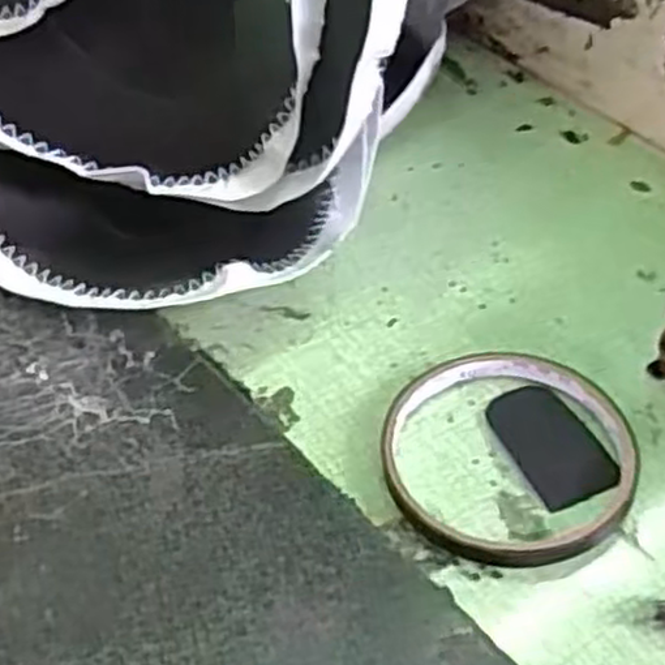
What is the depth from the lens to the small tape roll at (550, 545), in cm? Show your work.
Opposite edges: (380, 458), (641, 460)
True size across the line of sight ≈ 8.8 cm
Apparent size = sqrt((641 - 380)^2 + (460 - 458)^2) = 261 px
Focal length ≈ 930 px
Distance from the camera = focal length * true size / apparent size = 930 * 8.8 / 261 = 31.4 cm
